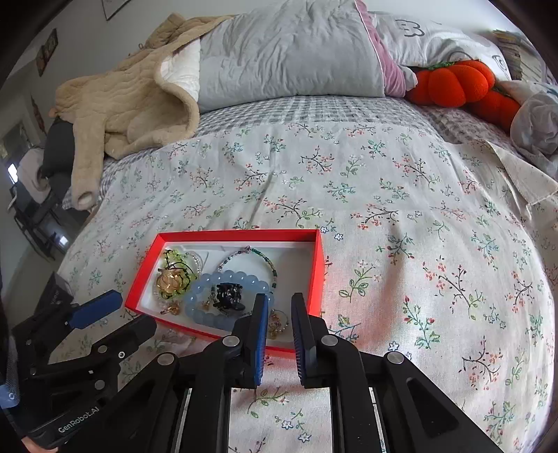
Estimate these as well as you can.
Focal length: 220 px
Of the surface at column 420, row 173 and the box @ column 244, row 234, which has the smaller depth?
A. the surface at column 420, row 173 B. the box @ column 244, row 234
B.
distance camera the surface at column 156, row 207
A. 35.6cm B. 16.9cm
A.
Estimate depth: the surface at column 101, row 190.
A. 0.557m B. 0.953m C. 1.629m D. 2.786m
A.
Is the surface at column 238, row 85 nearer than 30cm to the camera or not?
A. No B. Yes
A.
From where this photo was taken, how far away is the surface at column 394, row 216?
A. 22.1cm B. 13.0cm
A.
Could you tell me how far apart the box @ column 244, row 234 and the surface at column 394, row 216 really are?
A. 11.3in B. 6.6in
B.
